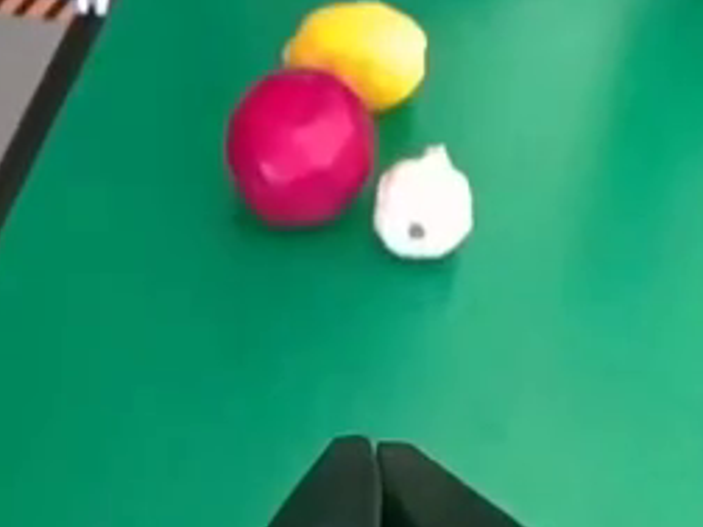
Suppose the picture is mirrored top-to-bottom. Is the white bulb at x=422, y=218 then to the left or right of the red fruit at x=299, y=124? right
To crop away whatever lies beyond the red fruit at x=299, y=124, on the side opposite the white bulb, which edge of the image would you trim, right or left? left
